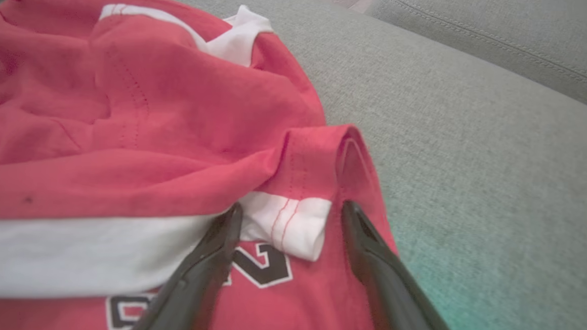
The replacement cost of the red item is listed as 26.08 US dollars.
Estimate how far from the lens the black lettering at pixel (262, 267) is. 8.4 centimetres.
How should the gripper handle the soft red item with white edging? It should pinch a raised fold gently and lift slowly so that the fabric does not snag or stretch.
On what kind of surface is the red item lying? The red item is lying on a greyish-green upholstered surface.
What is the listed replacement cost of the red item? 26.08 US dollars
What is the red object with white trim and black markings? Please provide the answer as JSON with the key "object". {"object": "garment"}
